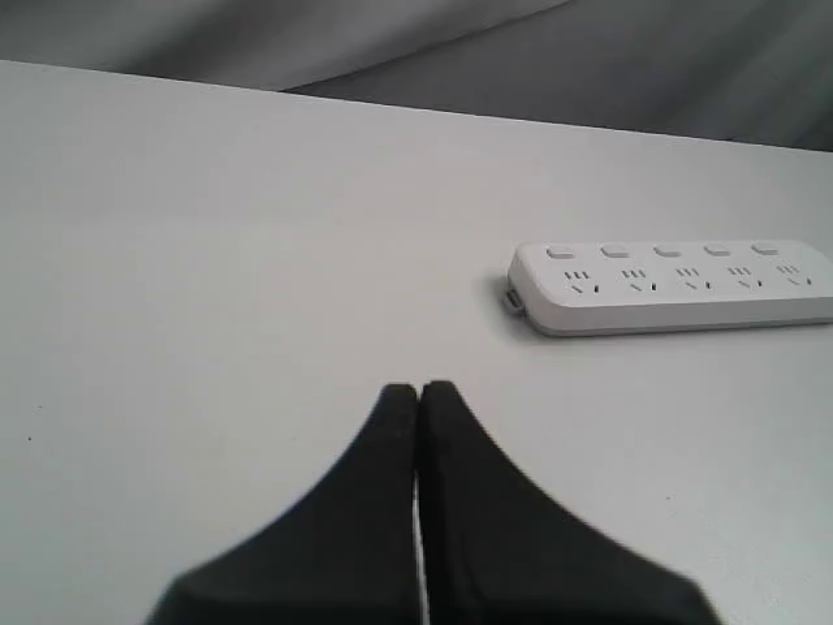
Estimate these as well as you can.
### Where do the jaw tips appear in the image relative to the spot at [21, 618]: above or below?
above

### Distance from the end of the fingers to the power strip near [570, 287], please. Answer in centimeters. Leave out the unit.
29.1

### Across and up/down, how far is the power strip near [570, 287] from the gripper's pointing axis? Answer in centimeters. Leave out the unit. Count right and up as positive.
[9.4, -6.8]

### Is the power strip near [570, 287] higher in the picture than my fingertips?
yes

